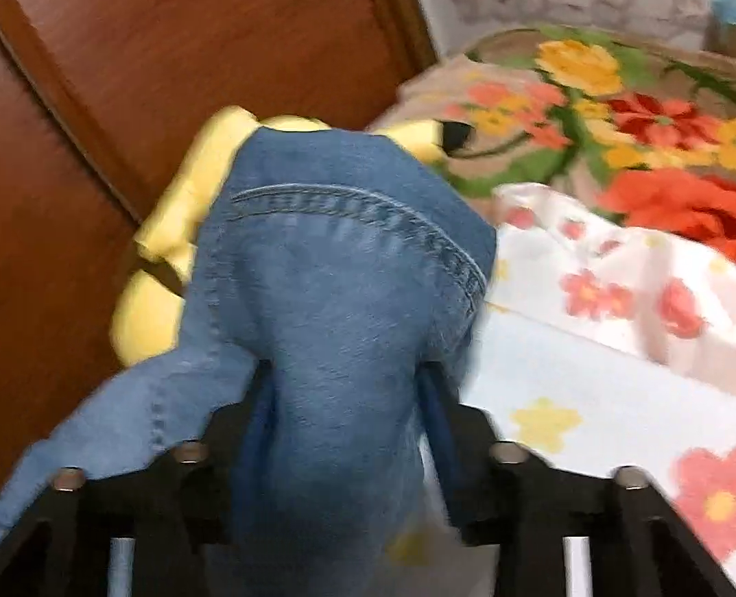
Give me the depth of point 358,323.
Roughly 10.9 cm
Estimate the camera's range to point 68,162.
Roughly 53.3 cm
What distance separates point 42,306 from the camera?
Roughly 55.5 cm
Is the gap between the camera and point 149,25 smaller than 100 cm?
Yep
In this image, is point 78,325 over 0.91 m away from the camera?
Nope
